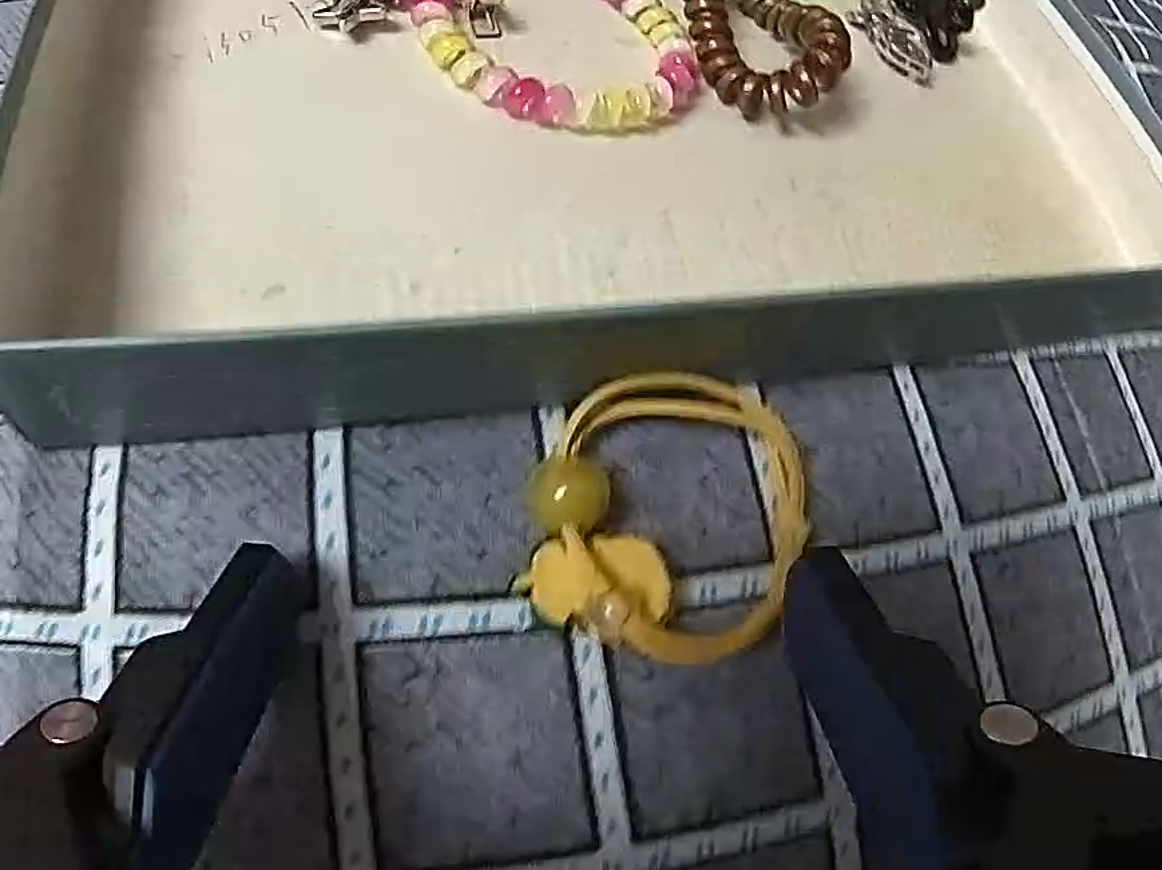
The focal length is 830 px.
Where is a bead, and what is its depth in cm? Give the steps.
Position in the image: (570, 491)
Edges: (524, 496), (610, 496)
Size in pixels = 610 − 524 = 86 px
Real size ≈ 1.4 cm
Depth = focal length × real size / size in pixels = 830 × 1.4 / 86 = 13.5 cm
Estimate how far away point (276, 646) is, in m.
0.104
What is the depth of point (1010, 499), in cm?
15.5
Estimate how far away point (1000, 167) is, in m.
0.210
